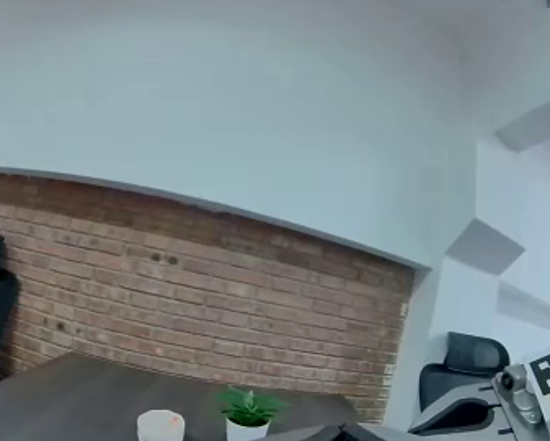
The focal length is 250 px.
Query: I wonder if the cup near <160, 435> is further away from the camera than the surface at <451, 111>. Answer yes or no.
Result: No
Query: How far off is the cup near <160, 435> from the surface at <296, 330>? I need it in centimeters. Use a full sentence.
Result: The surface at <296, 330> and the cup near <160, 435> sit about 66.6cm from each other.
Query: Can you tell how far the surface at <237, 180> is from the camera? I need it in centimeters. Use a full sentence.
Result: The camera sees the surface at <237, 180> at a depth of 93.9cm.
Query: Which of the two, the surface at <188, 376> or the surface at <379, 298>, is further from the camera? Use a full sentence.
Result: Comparing the surface at <379, 298> and the surface at <188, 376>, the more distant object is the surface at <379, 298>.
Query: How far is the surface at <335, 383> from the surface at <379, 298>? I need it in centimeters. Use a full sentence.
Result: In the real scene, the surface at <335, 383> and the surface at <379, 298> are separated by 44.1cm, point to point.
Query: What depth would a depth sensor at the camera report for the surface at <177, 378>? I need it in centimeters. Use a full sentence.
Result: From where the picture was taken, the surface at <177, 378> is about 82.7cm away.
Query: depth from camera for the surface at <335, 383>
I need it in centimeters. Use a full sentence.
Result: The scene depth at the surface at <335, 383> is 88.3cm.
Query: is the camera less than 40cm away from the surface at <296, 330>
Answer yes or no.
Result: No
